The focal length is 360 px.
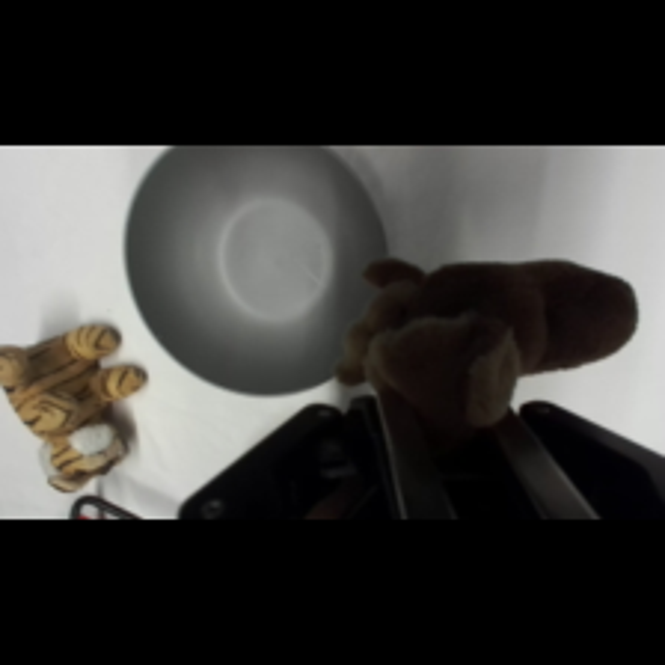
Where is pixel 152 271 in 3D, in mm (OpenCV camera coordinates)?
(-130, -47, 258)

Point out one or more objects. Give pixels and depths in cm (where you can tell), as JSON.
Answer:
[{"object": "striped tan animal", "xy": [66, 399], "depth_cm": 27.6}, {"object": "bowl", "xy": [256, 268], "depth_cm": 28.8}, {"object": "deer", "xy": [491, 333]}]

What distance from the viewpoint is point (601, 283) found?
0.381 feet

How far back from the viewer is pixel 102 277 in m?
0.31

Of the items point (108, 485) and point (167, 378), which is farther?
point (108, 485)

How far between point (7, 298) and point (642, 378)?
54.0 cm

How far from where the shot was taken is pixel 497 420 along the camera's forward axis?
0.10 meters

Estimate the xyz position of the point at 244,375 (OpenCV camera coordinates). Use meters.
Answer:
(-0.065, 0.028, 0.263)

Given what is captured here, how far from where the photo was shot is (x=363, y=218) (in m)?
0.26

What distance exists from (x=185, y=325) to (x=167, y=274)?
0.04 metres

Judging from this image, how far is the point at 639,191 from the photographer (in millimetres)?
247

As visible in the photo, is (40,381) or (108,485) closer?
(40,381)

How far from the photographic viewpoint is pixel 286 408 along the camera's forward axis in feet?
1.06

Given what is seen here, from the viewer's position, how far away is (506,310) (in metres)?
0.11

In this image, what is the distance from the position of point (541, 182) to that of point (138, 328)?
34.1cm

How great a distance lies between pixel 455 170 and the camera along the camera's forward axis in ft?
0.84

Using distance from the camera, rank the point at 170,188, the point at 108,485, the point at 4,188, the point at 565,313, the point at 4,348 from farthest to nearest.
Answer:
the point at 108,485
the point at 4,188
the point at 4,348
the point at 170,188
the point at 565,313

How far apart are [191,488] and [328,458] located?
1.016 ft
